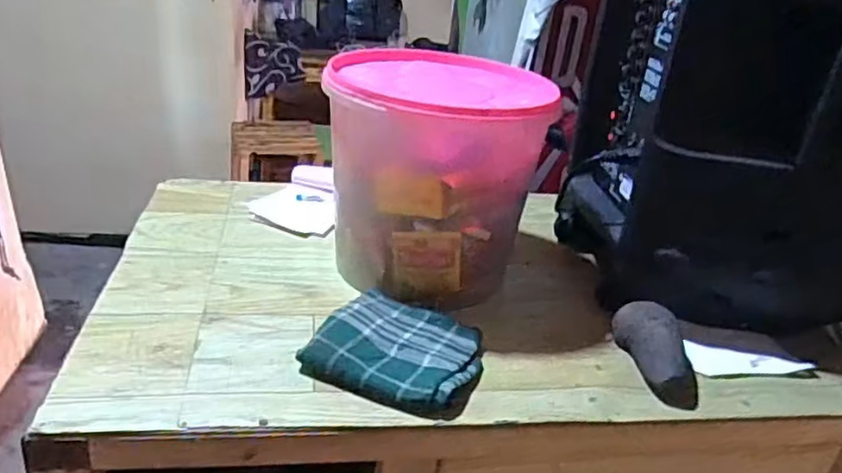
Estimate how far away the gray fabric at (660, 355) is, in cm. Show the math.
Edge pixels: (622, 306), (697, 407)
Actual span ≈ 12.9 cm
Apparent span = √((697 - 622)² + (407 - 306)²) = 126 px
Focal length ≈ 650 px
Depth = focal length · actual span / apparent span = 650 · 12.9 / 126 = 66.5 cm
